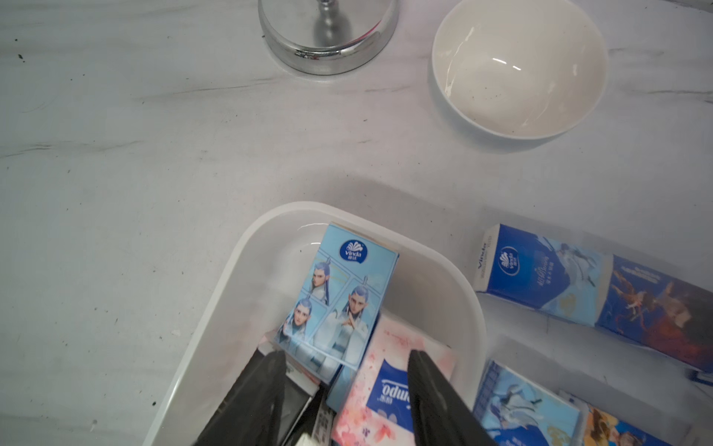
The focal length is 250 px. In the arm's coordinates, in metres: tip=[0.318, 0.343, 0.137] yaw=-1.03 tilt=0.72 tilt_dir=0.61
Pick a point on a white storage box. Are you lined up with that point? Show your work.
White storage box: at (256, 261)
Spot straight below the gripper: (354, 338)
Offset right in the image ≈ -0.076 m
Offset up in the image ≈ 0.047 m
Image right, in the arm's axes = (cos(yaw), sin(yaw)) = (cos(-1.03), sin(-1.03)) = (0.515, -0.857)
Image up, in the arm's axes = (-sin(yaw), cos(yaw)) = (0.857, 0.515)
Move = offset right × image right + offset up × image up = -0.076 × (0.515, -0.857) + 0.047 × (0.857, 0.515) = (0.001, 0.089) m
Target = tip + move = (0.318, 0.343) + (0.001, 0.089) = (0.319, 0.432) m
Length of the move = √(0.001² + 0.089²) = 0.089 m
Lined up (within 0.02 m)? 0.089 ≥ 0.02, so no
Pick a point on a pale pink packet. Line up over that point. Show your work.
Pale pink packet: at (380, 387)
Spot straight below the gripper: (354, 338)
Offset right in the image ≈ 0.015 m
Offset up in the image ≈ -0.025 m
Image right, in the arm's axes = (cos(yaw), sin(yaw)) = (cos(-1.03), sin(-1.03)) = (0.515, -0.857)
Image up, in the arm's axes = (-sin(yaw), cos(yaw)) = (0.857, 0.515)
Move = offset right × image right + offset up × image up = 0.015 × (0.515, -0.857) + (-0.025) × (0.857, 0.515) = (-0.014, -0.026) m
Target = tip + move = (0.318, 0.343) + (-0.014, -0.026) = (0.304, 0.317) m
Length of the move = √((-0.014)² + (-0.026)²) = 0.030 m
Lined up before the move (within 0.02 m)? 0.030 ≥ 0.02, so no
